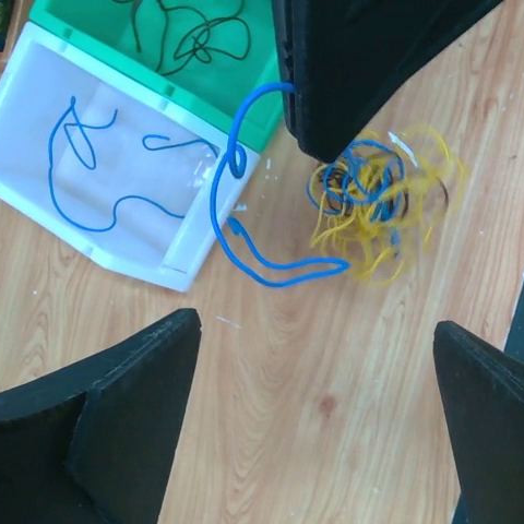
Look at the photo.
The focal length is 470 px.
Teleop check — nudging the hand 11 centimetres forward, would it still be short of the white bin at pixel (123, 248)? Yes
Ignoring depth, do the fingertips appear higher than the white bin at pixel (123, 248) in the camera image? No.
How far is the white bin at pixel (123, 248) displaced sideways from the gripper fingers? Roughly 145 millimetres left.
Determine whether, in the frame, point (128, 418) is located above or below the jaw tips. In the frame, point (128, 418) is below the jaw tips.
